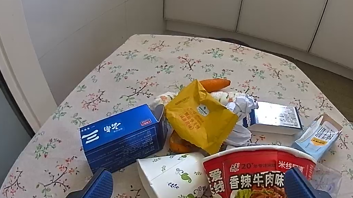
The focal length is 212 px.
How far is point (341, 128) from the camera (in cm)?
32.5
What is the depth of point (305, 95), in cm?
43.6
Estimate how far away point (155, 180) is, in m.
0.228
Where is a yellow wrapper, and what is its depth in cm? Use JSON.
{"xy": [199, 117], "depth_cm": 29.5}
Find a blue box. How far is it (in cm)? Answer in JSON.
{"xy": [122, 136], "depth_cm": 24.8}
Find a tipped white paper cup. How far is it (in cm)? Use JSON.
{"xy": [171, 182], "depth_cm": 23.2}
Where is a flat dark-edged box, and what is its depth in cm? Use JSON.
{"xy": [273, 117], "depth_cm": 34.9}
